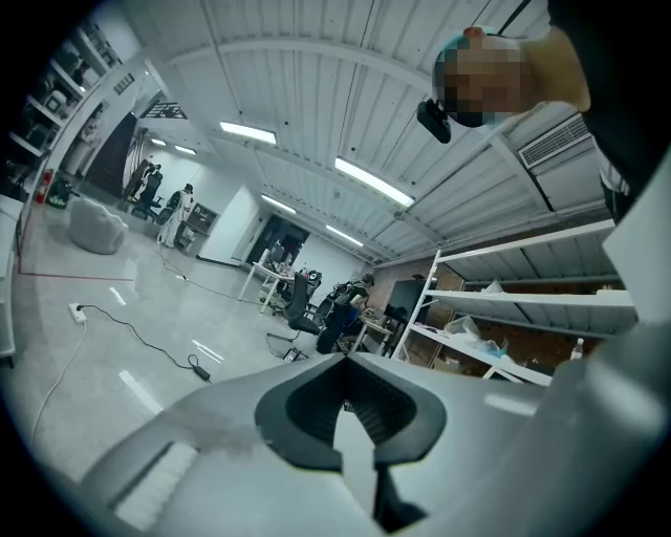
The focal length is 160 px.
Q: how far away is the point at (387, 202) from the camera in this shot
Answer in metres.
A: Somewhere near 2.516 metres.
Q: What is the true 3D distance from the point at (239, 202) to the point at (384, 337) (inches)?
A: About 182.5 inches, straight-line.
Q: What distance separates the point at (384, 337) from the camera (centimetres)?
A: About 291.0 centimetres.
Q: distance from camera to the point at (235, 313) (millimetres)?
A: 1894 millimetres from the camera.
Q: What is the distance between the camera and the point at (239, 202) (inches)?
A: About 137.5 inches.
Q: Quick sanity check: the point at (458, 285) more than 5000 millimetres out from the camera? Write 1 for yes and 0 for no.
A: 0
